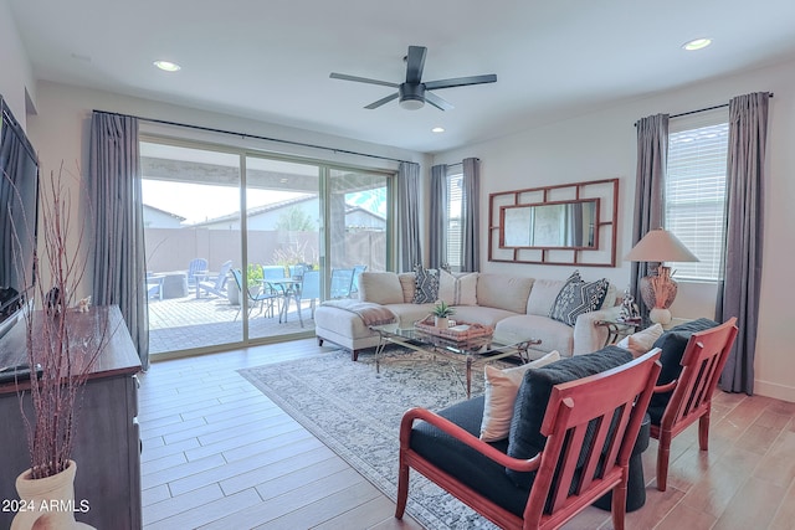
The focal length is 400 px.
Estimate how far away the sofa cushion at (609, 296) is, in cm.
372.9
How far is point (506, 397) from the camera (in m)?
1.481
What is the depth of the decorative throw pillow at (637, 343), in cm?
192.2
